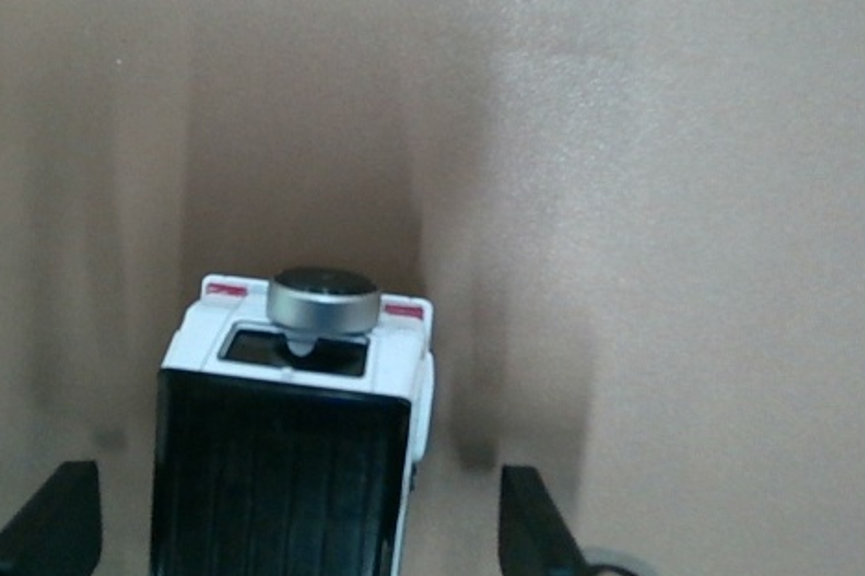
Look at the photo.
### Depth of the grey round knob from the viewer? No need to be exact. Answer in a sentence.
Looking through the camera, the grey round knob is about 13 centimetres away.

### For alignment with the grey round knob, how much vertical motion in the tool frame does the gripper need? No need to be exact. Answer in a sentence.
In the wrist camera image, the vertical offset of the grey round knob from the gripper's pointing line is 5 centimetres up.

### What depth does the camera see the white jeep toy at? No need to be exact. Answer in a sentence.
The estimated depth of the white jeep toy from the camera is 12 centimetres.

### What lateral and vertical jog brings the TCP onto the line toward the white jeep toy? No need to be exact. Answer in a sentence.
The horizontal and vertical correction to target the white jeep toy is 0 centimetres left and 2 centimetres up.

